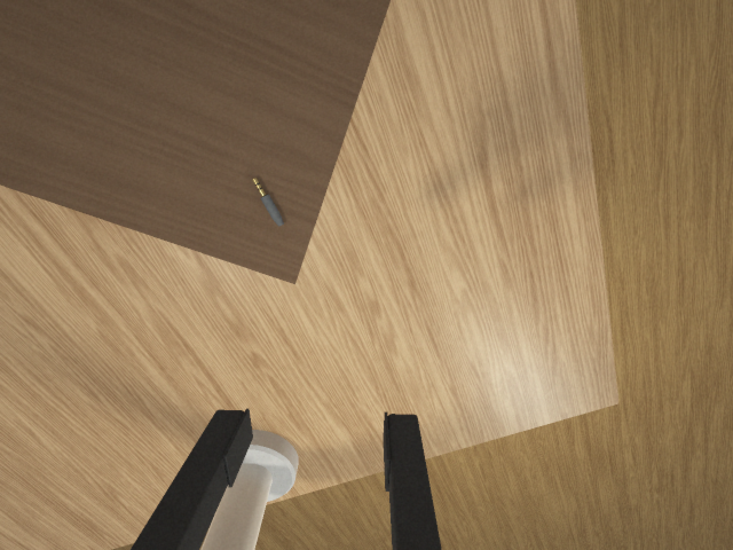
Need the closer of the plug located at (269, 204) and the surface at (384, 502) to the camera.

The plug located at (269, 204) is closer to the camera.

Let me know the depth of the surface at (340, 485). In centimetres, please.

Estimated at 159.4cm.

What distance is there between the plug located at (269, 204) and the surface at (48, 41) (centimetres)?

16.1cm or so.

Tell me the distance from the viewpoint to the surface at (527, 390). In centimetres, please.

Close to 31.2cm.

